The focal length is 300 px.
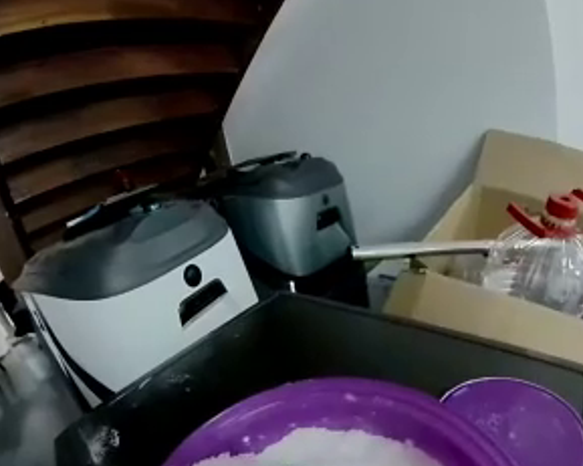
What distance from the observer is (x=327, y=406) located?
0.492ft

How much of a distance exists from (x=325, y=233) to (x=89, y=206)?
55.60 inches

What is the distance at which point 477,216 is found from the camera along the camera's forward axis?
3.310ft

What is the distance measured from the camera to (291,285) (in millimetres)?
1170

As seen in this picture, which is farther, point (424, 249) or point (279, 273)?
point (279, 273)

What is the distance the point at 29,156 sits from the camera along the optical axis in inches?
44.77

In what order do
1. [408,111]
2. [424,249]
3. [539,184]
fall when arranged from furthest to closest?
[408,111] → [539,184] → [424,249]

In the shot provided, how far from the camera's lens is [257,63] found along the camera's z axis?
1.588 meters

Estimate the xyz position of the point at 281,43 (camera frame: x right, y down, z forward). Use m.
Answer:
(-0.045, -0.926, 1.459)

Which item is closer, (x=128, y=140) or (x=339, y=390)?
(x=339, y=390)

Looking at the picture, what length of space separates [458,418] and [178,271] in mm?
640

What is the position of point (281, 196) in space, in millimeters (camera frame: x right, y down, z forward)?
(-35, -129, 1106)

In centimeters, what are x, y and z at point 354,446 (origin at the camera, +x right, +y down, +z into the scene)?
(3.7, 12.0, 14.3)

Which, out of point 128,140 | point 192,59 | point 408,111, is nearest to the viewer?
point 408,111

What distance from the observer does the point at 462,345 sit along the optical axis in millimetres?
375

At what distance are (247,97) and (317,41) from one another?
1.713 feet

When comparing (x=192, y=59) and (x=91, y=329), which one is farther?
(x=192, y=59)

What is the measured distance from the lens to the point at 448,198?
1.260 m

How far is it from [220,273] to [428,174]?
988 mm

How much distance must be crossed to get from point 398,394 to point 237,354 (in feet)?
1.234

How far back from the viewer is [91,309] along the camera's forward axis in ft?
1.737

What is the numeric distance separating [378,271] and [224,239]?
22.23 inches

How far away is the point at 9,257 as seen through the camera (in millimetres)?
1201
